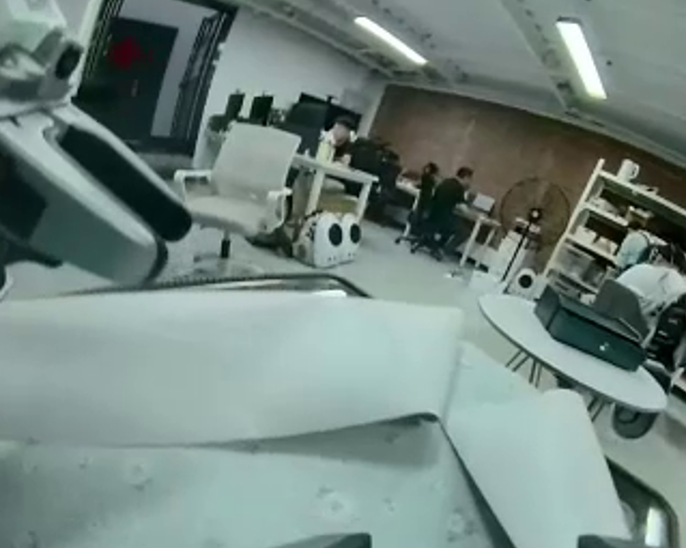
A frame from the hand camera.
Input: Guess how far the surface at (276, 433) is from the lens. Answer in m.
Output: It's about 0.233 meters away.
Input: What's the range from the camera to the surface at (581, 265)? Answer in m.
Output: I'd say 3.126 meters.
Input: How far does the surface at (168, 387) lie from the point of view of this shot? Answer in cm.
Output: Around 25.9 centimeters.
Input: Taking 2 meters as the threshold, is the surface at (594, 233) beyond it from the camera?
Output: yes
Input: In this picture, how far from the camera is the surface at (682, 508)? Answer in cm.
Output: 74.8 centimeters, roughly.
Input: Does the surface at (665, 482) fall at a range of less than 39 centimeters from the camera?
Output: no
